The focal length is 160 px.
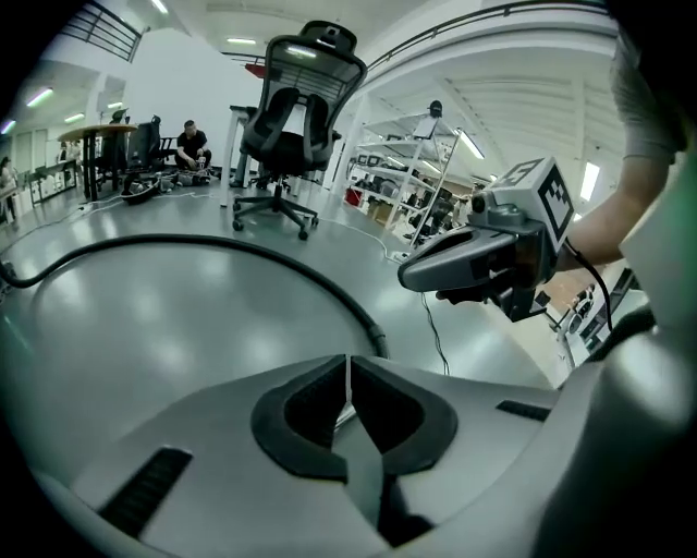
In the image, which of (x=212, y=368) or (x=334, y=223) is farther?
(x=334, y=223)

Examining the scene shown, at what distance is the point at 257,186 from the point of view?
206.5 cm

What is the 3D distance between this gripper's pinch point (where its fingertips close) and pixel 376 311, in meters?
0.546

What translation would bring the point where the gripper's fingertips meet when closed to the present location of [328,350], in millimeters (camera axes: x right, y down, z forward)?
(-64, 151, 315)

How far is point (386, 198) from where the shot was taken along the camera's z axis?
2092 millimetres

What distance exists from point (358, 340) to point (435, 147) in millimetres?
2332

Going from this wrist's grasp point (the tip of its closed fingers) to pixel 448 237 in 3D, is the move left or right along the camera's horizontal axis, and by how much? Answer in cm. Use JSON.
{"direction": "right", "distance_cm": 10.6}

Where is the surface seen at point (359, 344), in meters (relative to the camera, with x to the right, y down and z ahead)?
(0.034, 0.209, 0.472)

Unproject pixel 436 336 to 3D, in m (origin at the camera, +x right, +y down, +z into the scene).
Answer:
(0.359, 0.249, 0.608)

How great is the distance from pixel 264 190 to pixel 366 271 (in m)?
2.044

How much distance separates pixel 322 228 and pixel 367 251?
425 millimetres

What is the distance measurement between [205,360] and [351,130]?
4.025 m

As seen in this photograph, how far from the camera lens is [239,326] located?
395 millimetres

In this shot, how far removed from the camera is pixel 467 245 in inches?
5.04

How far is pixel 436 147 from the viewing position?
62.33 inches

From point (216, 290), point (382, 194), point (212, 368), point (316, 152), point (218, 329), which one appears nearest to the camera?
point (212, 368)

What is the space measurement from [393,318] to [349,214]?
5.955 feet

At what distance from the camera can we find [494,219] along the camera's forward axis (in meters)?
0.136

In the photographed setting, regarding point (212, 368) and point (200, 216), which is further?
point (200, 216)

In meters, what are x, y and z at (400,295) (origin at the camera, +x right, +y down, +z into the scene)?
(0.254, 0.101, 0.791)

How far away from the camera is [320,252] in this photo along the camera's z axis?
0.921 meters

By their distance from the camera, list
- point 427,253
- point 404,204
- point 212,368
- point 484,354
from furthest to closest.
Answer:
1. point 404,204
2. point 484,354
3. point 212,368
4. point 427,253

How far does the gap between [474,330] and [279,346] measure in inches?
35.85

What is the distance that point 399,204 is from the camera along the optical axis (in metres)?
1.943

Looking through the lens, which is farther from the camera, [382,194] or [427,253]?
[382,194]

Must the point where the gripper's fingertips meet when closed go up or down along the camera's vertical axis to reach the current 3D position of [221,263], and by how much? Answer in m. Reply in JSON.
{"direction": "up", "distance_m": 0.103}

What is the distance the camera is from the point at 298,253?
830 mm
